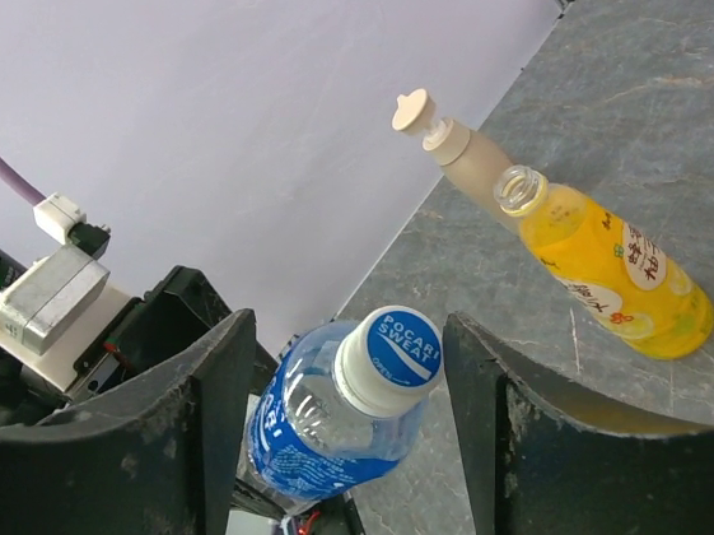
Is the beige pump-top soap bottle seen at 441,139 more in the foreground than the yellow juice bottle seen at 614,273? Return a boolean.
False
